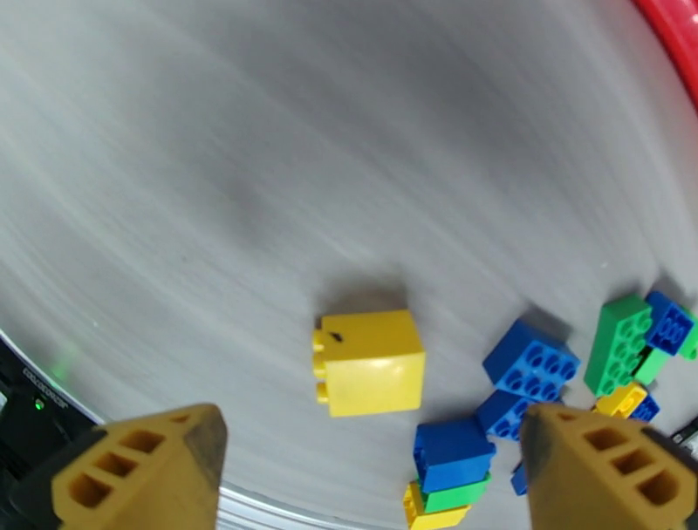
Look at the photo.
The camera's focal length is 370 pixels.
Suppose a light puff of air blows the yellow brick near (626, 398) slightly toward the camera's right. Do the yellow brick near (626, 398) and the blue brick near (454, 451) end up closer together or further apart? Further apart.
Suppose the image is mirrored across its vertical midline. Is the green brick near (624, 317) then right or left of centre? Left.
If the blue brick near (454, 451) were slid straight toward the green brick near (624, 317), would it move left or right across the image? Right.
